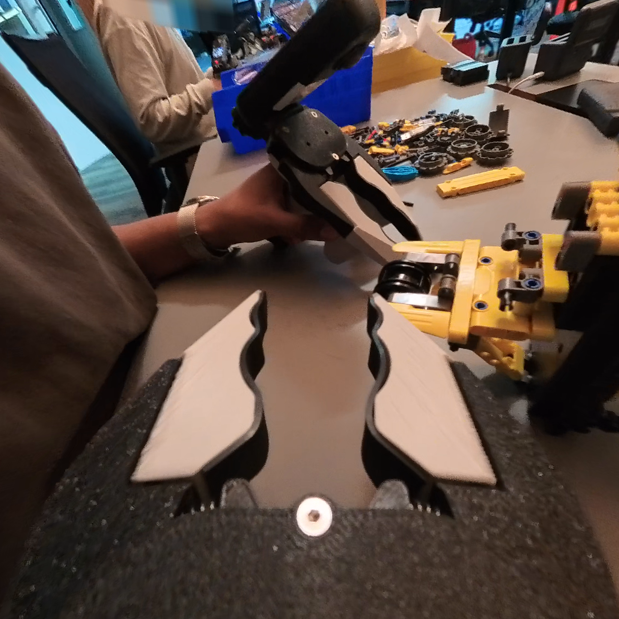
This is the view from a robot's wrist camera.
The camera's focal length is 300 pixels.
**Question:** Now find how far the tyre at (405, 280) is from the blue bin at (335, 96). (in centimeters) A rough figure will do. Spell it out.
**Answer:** fifty-three centimetres

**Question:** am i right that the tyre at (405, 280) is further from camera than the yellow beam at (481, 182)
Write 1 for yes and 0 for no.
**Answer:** 0

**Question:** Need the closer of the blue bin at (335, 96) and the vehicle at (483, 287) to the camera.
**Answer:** the vehicle

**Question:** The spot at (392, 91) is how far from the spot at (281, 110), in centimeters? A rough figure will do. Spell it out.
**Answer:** fifty-nine centimetres

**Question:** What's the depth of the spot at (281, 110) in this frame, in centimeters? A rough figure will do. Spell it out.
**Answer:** twenty-four centimetres

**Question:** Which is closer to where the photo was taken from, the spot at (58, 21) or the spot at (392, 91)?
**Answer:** the spot at (392, 91)

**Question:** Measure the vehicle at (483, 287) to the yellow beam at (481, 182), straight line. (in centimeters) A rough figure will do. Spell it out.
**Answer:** twenty-five centimetres

